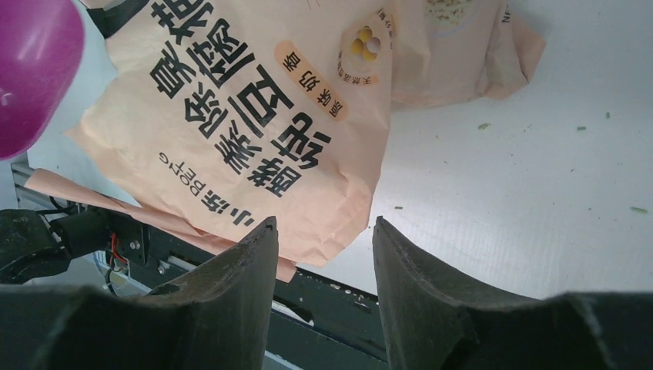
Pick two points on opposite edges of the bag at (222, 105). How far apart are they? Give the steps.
Actual size ≈ 15.5 cm
Edges: (112, 82), (386, 141)
Size in pixels = √((386 − 112)² + (141 − 82)²) = 280 px
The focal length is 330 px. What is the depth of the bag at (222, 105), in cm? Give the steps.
Distance = focal length × actual size / size in pixels = 330 × 15.5 / 280 = 18.3 cm
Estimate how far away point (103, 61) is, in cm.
45.0
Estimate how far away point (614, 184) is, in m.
0.22
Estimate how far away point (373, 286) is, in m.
0.32
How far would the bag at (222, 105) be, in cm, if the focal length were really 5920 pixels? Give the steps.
Distance = focal length × actual size / size in pixels = 5920 × 15.5 / 280 = 327.7 cm
